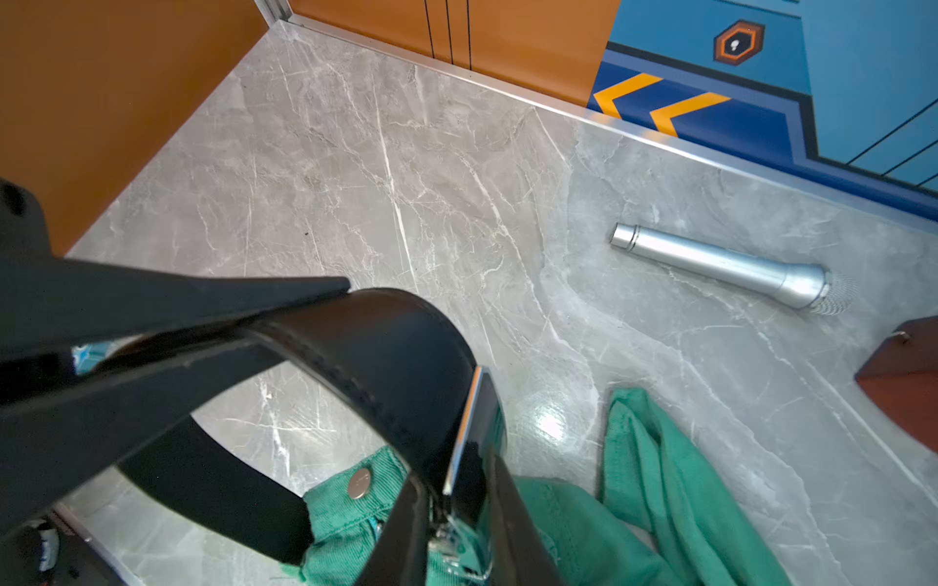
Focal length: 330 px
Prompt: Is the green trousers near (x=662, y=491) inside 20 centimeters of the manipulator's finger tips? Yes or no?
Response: no

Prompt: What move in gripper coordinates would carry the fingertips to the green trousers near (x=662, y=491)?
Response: 18.8 centimeters to the right, 20.9 centimeters down, 13.3 centimeters forward

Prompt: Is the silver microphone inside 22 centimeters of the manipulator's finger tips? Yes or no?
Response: no

